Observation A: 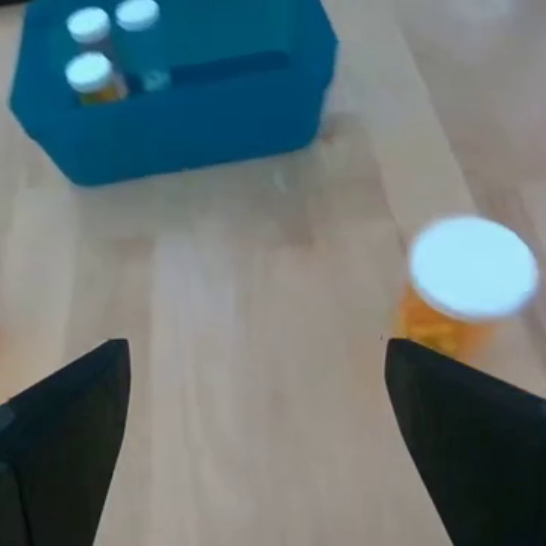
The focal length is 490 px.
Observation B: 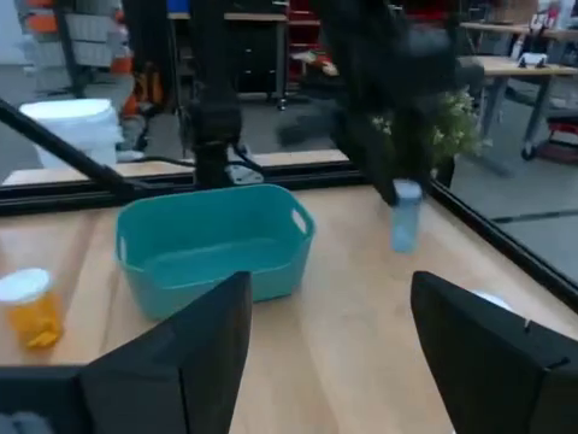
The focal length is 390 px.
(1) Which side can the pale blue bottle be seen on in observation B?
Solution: Right
